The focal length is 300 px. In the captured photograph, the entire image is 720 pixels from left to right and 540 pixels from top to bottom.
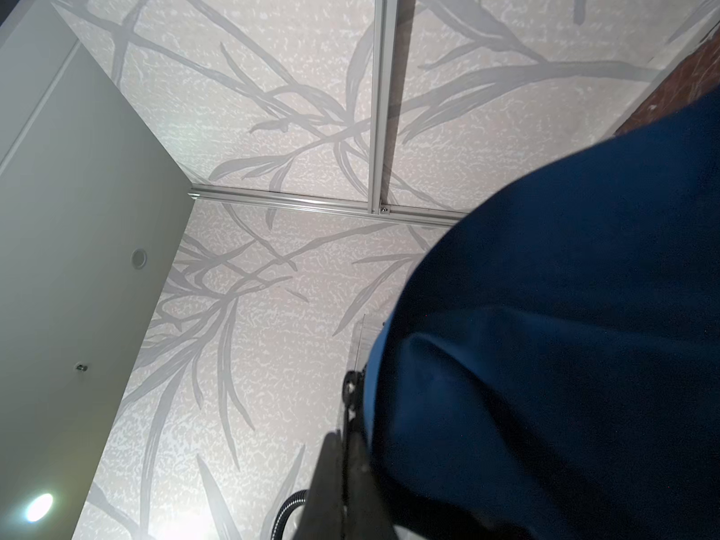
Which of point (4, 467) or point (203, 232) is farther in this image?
point (4, 467)

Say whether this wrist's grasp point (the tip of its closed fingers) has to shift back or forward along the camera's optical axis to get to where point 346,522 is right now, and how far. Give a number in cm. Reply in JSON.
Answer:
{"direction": "back", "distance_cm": 3.0}

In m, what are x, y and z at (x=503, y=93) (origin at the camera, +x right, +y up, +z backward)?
(0.239, 0.278, -0.532)

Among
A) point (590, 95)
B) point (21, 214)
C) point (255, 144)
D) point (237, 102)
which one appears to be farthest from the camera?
point (21, 214)

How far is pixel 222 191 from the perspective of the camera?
880 mm

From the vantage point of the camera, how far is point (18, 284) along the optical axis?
4.378ft

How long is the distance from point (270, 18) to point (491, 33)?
0.33 metres

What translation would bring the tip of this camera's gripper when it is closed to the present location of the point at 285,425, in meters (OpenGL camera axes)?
(-0.169, -0.285, -0.597)

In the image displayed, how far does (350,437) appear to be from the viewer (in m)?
0.09

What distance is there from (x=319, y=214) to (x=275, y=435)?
54.7 centimetres

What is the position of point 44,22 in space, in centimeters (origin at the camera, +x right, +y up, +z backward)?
(-148.4, 109.3, -133.8)

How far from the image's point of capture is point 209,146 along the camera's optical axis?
2.401 feet

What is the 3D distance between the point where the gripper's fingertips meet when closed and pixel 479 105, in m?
0.60

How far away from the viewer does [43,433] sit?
4.983 ft

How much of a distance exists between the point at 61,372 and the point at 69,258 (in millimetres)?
604

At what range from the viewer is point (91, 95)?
5.220 feet

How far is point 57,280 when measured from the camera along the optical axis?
4.973ft

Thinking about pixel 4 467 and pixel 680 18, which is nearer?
pixel 680 18

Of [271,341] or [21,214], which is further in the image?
[21,214]

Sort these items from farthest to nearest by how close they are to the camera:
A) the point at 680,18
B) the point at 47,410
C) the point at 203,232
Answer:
the point at 47,410 > the point at 203,232 > the point at 680,18

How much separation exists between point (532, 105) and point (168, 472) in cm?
101.1

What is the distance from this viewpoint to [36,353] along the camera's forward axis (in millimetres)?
1445

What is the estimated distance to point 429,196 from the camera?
79.4 cm

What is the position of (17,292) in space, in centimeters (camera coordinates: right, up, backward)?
(-163.0, -9.8, -133.3)

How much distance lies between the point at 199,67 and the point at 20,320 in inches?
65.76

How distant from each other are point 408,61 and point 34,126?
6.060 feet

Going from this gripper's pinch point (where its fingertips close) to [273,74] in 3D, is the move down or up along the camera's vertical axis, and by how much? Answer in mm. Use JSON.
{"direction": "up", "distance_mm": 386}
